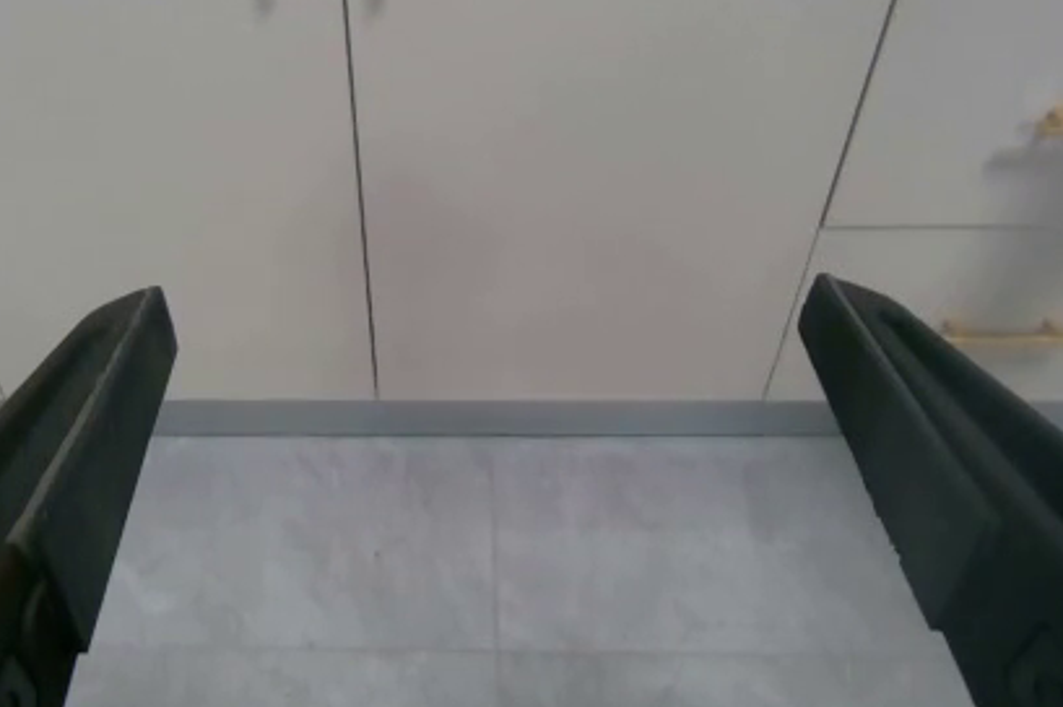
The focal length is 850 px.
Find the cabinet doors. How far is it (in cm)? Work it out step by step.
Pixel: (612, 131)
Edge pixels: (359, 133), (845, 133)
Apparent span = 845 - 359 = 486 px
Actual span ~ 40.5 cm
Depth = focal length * actual span / apparent span = 850 * 40.5 / 486 = 70.8 cm
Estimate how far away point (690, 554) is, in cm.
89.4
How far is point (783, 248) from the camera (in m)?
0.777
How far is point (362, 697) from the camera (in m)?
0.779
